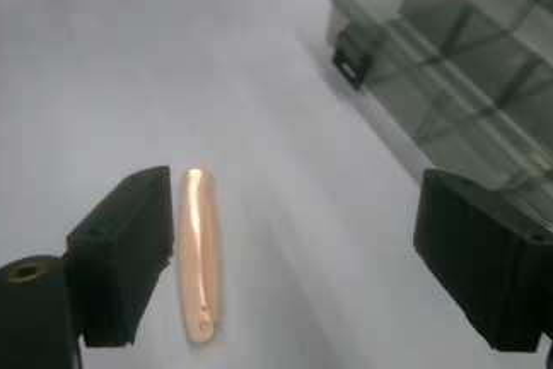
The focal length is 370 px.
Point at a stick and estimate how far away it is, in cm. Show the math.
Location: (198, 255)
Endpoints: (194, 168), (202, 343)
Apparent span = sqrt((202 - 194)^2 + (343 - 168)^2) = 175 px
True span: about 8.1 cm
Depth = focal length * true span / apparent span = 370 * 8.1 / 175 = 17.1 cm
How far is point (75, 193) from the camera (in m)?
0.187
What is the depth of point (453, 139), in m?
0.177
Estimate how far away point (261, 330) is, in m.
0.155
